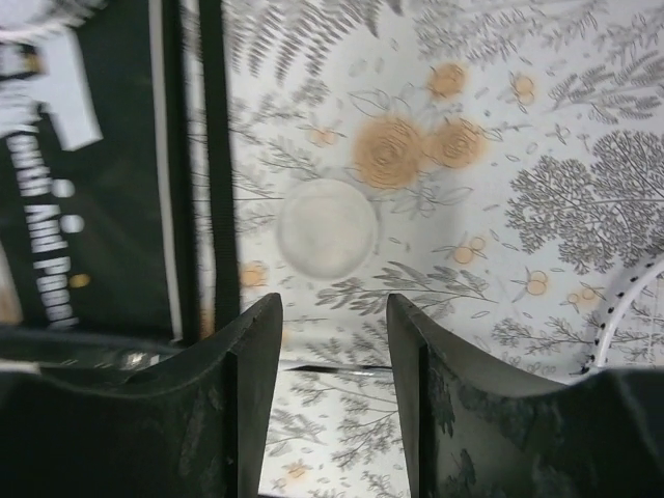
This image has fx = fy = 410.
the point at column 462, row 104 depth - 24.5 cm
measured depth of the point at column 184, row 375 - 7.7 cm
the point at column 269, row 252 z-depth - 26.7 cm
